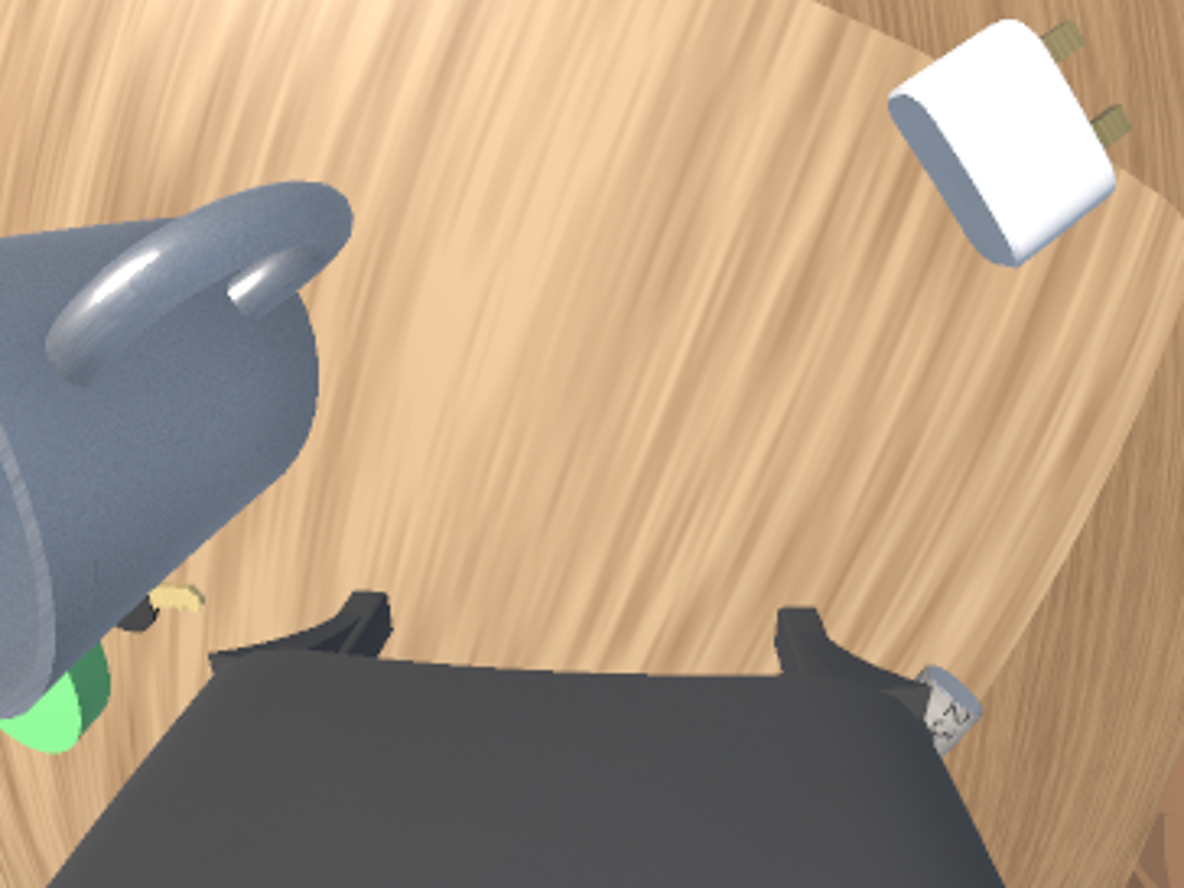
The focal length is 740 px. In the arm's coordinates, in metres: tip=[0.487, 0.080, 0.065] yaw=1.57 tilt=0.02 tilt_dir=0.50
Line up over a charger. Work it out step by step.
Charger: pixel (1009, 138)
Where the gripper would land: (591, 532)
Error right in the image ≈ 0.081 m
Error up in the image ≈ 0.094 m
Image right, in the arm's axes = (cos(yaw), sin(yaw)) = (cos(1.57), sin(1.57)) = (0.001, 1.000)
Image up, in the arm's axes = (-sin(yaw), cos(yaw)) = (-1.000, 0.001)
Move = error right × image right + error up × image up = 0.081 × (0.001, 1.000) + 0.094 × (-1.000, 0.001) = (-0.094, 0.081) m
New position = tip + move = (0.487, 0.080) + (-0.094, 0.081) = (0.393, 0.161) m
Length of the move = √((-0.094)² + 0.081²) = 0.124 m
Lined up before moving (within 0.02 m)? 0.124 ≥ 0.02, so no
